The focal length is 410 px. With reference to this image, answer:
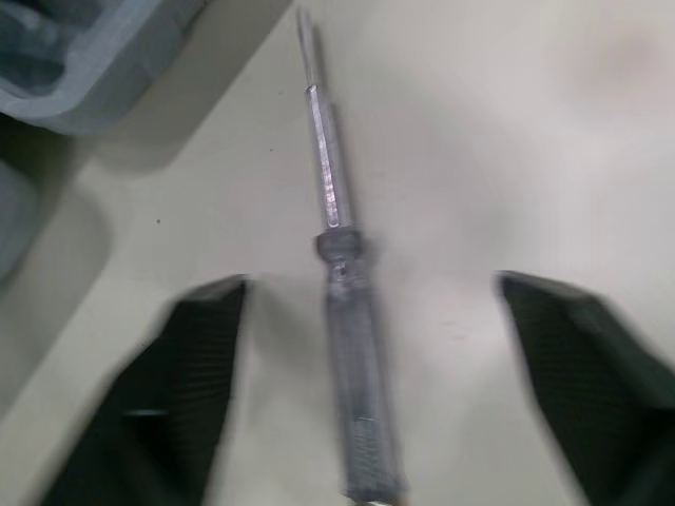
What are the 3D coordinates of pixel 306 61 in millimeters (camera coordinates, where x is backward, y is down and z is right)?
(-108, -51, -8)

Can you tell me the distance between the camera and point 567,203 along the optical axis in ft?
0.341

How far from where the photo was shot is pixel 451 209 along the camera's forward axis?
0.339ft

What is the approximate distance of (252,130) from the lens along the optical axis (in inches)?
4.18

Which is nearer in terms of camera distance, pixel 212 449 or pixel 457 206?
pixel 212 449

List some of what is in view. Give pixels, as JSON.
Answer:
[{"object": "clear-handled screwdriver", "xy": [343, 316]}]

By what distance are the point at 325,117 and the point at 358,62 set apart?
1.6 cm

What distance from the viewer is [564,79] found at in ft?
0.351

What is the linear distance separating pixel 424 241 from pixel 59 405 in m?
0.098

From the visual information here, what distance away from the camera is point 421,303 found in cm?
10.1

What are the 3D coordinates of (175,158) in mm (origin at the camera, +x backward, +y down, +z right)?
(-105, -25, -42)

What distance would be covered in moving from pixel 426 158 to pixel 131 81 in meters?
0.074

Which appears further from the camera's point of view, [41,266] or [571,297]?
[41,266]

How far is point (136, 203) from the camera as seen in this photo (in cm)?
10.5

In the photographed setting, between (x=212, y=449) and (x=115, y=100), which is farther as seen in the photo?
(x=115, y=100)

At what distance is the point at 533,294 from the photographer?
0.085m

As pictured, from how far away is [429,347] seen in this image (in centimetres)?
10.0

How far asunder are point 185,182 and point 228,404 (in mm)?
56
